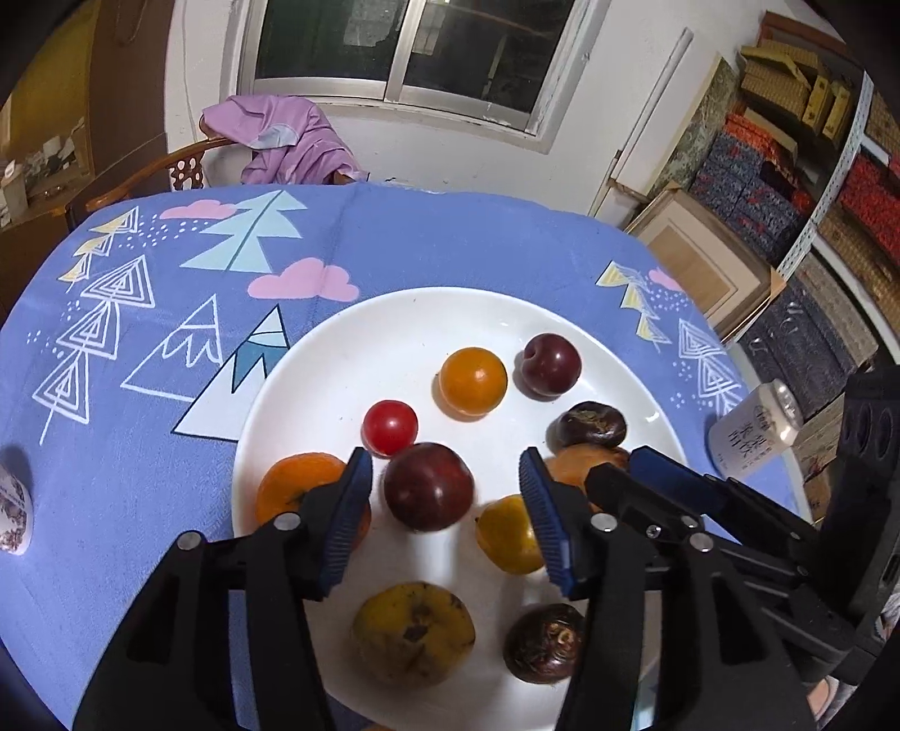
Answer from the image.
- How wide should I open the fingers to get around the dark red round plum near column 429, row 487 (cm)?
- 3.8 cm
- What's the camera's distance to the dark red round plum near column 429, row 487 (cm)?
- 13.3 cm
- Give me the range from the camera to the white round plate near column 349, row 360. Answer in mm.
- 187 mm
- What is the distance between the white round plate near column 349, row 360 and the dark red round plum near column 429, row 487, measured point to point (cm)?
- 8.8 cm
